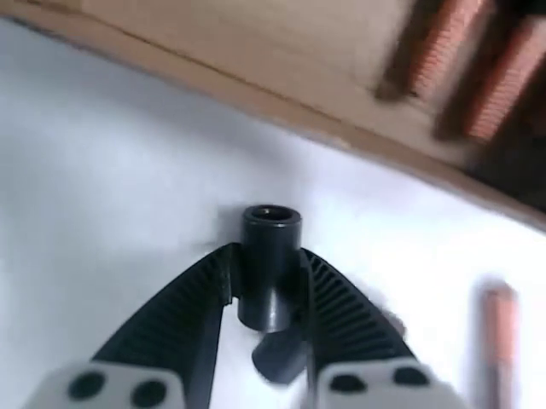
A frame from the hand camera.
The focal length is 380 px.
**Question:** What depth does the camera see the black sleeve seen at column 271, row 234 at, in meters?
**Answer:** 0.115

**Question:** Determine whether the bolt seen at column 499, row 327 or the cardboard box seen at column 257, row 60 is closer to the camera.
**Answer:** cardboard box

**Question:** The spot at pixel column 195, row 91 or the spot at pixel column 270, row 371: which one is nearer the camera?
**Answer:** spot at pixel column 195, row 91

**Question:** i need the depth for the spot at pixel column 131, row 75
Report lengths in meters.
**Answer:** 0.112

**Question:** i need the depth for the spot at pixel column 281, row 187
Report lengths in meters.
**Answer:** 0.123

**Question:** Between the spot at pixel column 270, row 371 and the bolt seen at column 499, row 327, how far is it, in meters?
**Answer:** 0.079

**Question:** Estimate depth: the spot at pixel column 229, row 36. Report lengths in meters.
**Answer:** 0.105

